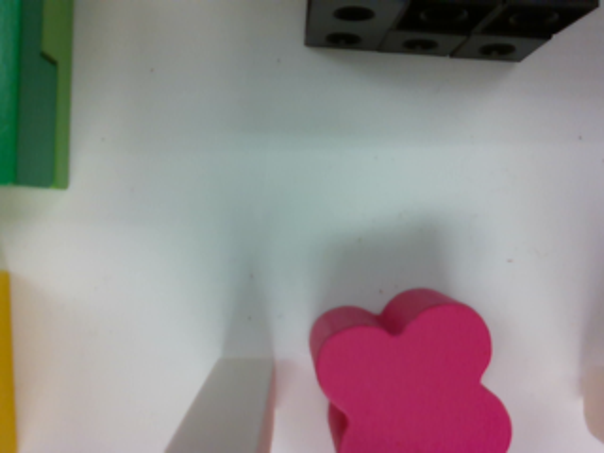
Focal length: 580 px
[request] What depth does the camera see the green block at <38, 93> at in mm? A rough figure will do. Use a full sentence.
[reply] The picture puts the green block at <38, 93> at a depth of 131 mm.
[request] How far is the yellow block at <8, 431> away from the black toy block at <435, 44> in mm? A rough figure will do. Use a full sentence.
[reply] The Euclidean distance from the yellow block at <8, 431> to the black toy block at <435, 44> measures 144 mm.
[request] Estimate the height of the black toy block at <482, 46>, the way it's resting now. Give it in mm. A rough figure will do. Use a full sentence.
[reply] The black toy block at <482, 46> rises 17 mm from the table.
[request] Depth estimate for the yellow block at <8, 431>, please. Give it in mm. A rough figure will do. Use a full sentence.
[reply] The distance from the camera to the yellow block at <8, 431> is 148 mm.
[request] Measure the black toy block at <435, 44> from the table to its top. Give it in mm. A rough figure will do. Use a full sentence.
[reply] In this pose, the height of the black toy block at <435, 44> is 17 mm.
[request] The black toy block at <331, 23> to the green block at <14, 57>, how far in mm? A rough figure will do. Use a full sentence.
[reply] The estimated distance from the green block at <14, 57> to the black toy block at <331, 23> is 68 mm.
